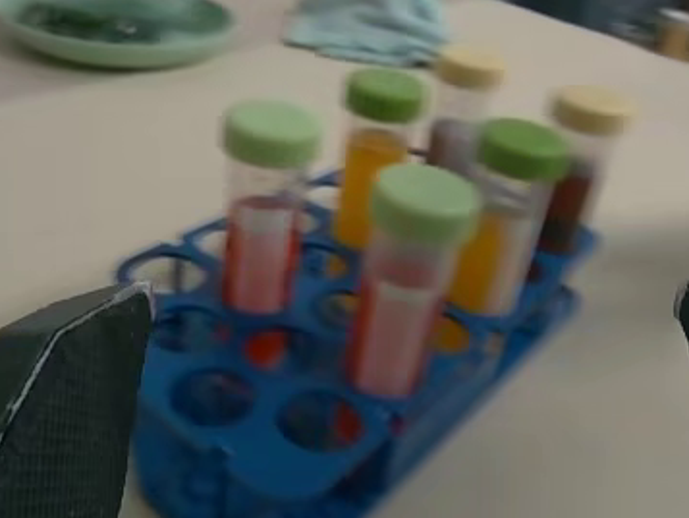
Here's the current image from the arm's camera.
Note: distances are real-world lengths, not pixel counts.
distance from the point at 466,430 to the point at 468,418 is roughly 6 millimetres
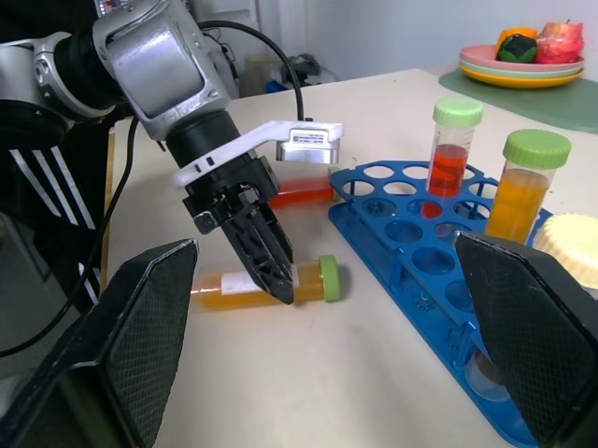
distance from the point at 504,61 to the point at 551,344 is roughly 718 millimetres
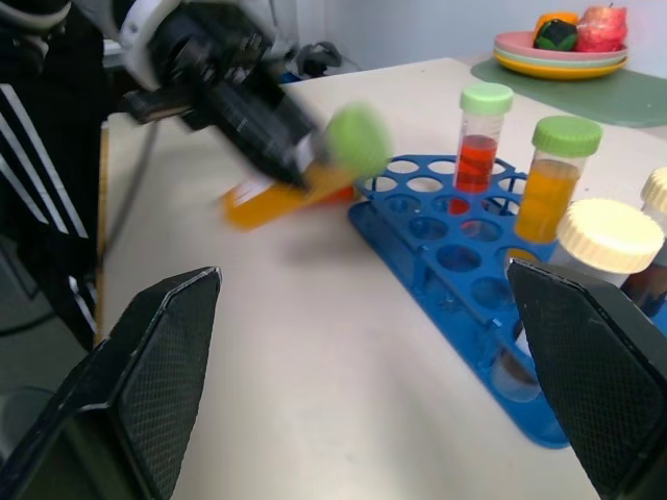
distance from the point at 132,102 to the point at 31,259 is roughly 827 millimetres
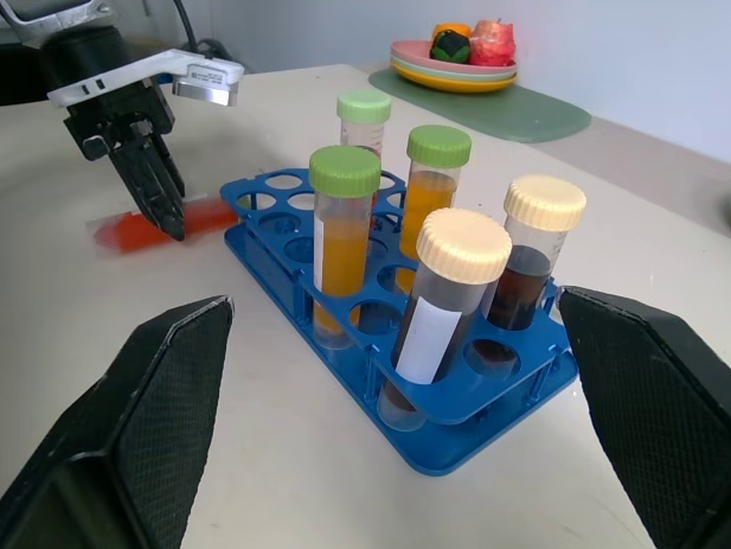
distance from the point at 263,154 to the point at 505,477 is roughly 385 millimetres
